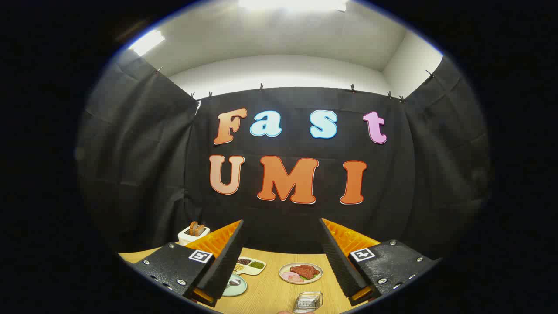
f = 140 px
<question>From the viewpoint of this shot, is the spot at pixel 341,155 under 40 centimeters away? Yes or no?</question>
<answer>No</answer>
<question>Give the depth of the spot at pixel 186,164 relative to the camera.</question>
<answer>~0.972 meters</answer>
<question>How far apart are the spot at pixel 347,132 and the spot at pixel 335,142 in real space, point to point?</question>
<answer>~0.112 meters</answer>
